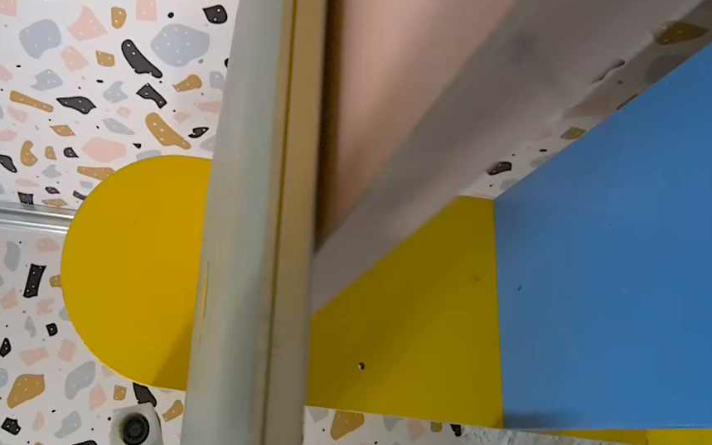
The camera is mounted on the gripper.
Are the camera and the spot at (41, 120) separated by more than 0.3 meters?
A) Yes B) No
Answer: A
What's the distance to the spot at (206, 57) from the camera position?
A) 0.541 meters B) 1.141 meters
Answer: A
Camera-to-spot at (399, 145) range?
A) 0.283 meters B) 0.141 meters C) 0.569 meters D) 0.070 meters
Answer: D
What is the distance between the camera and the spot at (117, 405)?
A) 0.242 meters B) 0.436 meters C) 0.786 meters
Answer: C
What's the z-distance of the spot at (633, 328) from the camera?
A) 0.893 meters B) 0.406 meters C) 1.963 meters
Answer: B
